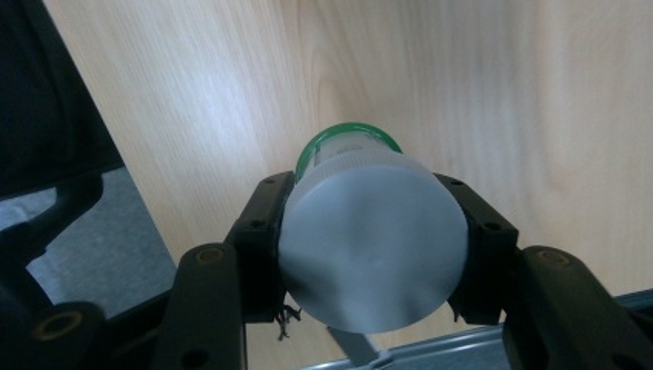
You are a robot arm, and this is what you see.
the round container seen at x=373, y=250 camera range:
7.6 centimetres
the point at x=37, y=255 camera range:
34.4 centimetres
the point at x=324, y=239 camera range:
7.6 centimetres
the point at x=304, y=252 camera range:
7.6 centimetres
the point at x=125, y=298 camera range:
94.8 centimetres
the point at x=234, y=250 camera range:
7.3 centimetres
